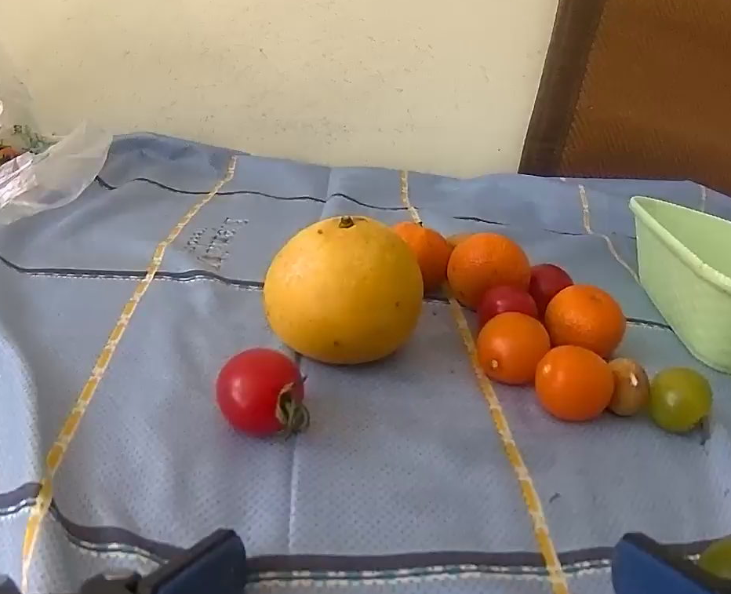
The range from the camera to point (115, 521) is 14.9 centimetres.
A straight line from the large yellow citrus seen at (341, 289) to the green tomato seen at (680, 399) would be 14.1 centimetres long.
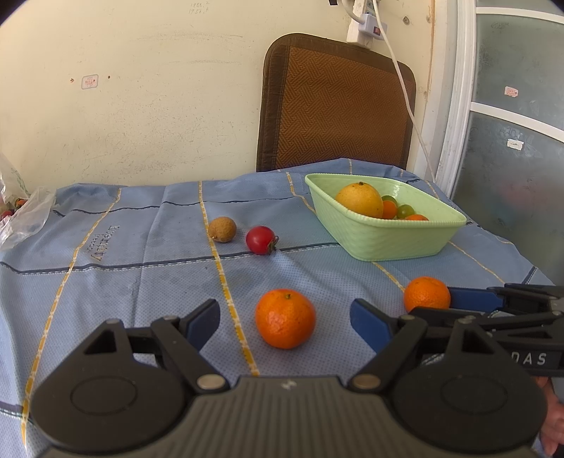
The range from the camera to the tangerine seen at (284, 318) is 14.7 centimetres.
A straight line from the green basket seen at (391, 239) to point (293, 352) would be 14.6 centimetres long.
